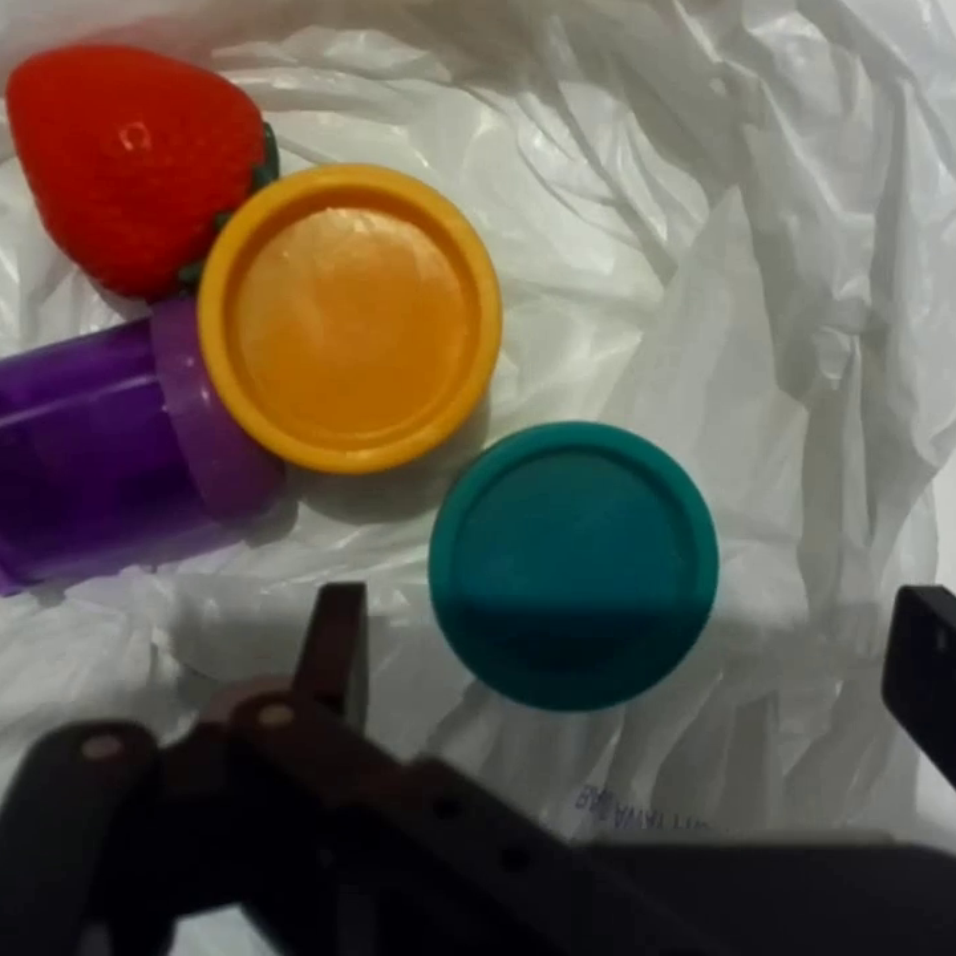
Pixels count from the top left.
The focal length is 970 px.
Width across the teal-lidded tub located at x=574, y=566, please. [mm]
52
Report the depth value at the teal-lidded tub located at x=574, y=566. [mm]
174
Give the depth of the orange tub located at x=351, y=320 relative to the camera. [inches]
6.6
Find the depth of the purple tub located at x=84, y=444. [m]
0.178
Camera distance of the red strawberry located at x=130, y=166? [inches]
6.8
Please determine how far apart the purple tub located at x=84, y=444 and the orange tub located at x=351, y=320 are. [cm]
5.5
